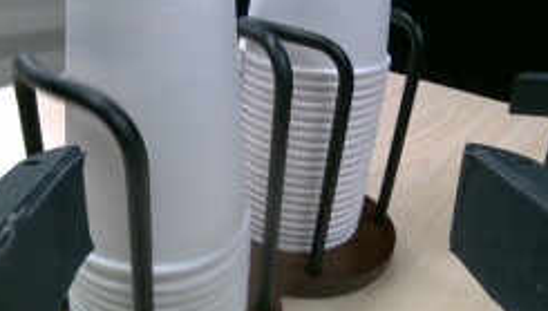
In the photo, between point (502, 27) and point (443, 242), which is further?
point (502, 27)

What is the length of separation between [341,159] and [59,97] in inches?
5.01

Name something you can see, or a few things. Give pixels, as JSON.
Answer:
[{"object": "wire posts", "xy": [137, 209]}]

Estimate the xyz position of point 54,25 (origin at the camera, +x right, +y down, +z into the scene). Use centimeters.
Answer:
(-74.6, -44.1, 156.8)

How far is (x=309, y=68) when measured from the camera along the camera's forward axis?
215mm

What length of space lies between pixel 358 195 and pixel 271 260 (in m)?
0.07

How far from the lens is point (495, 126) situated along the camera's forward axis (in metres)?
0.47

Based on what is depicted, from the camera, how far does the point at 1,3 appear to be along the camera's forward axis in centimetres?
141.4

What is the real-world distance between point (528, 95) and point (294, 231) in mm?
151

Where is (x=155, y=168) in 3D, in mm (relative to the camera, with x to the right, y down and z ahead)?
(-38, 4, 151)

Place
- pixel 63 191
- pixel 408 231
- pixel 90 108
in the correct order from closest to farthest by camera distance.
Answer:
pixel 63 191
pixel 90 108
pixel 408 231

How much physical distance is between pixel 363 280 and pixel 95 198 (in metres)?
0.15

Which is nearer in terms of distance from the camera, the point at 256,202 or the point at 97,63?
the point at 97,63

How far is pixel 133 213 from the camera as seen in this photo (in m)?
0.13

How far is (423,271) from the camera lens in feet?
0.91

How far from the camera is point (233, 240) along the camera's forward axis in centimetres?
18.1

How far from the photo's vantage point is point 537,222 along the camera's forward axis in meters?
0.08

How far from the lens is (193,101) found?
5.81 inches
